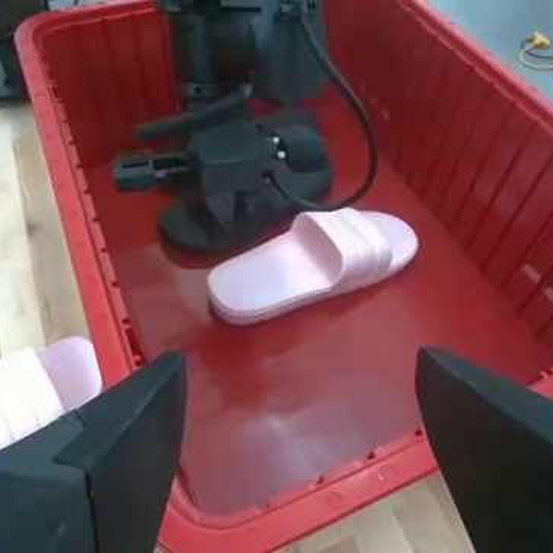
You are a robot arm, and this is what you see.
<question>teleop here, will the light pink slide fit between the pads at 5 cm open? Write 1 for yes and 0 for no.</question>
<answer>0</answer>
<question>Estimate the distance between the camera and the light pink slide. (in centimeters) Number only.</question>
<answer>55.5</answer>
